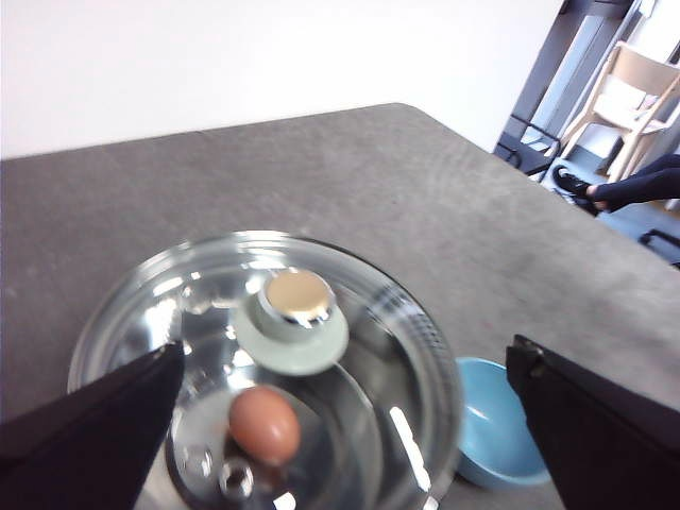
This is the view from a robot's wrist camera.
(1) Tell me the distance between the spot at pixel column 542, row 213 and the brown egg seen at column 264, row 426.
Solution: 70.9 cm
